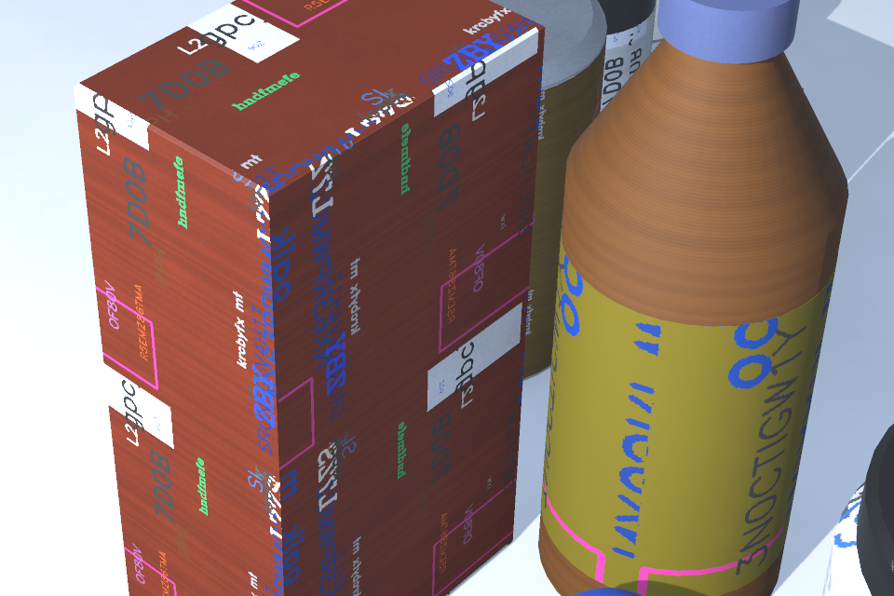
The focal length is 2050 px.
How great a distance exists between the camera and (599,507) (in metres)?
0.506

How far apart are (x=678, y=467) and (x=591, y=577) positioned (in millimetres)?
50

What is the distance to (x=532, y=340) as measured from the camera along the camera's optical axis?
1.929 feet

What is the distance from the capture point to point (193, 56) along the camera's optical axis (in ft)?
1.427

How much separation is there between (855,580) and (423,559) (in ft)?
0.535

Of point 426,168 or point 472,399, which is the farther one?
point 472,399

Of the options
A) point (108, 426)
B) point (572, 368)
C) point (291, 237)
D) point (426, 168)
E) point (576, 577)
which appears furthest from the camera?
point (108, 426)

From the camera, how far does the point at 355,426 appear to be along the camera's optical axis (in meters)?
0.461

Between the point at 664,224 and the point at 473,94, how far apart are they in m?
0.051

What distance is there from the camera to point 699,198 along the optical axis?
1.464ft

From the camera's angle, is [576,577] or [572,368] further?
[576,577]

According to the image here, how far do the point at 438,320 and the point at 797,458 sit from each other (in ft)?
0.342

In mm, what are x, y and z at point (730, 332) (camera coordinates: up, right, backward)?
(-8, 64, -461)

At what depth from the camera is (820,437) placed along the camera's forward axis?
587 mm

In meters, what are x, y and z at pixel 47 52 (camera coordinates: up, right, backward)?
(0.088, -0.143, -0.734)

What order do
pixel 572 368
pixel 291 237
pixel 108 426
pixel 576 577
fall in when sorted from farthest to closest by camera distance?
1. pixel 108 426
2. pixel 576 577
3. pixel 572 368
4. pixel 291 237

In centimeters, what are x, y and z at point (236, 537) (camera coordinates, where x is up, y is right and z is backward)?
(-5.5, -4.9, -47.2)

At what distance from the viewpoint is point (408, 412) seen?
47.7 centimetres

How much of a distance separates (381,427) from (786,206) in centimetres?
10.5

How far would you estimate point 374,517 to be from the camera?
0.486 m

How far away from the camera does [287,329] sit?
423mm

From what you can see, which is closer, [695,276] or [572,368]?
[695,276]

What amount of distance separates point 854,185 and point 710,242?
249 mm
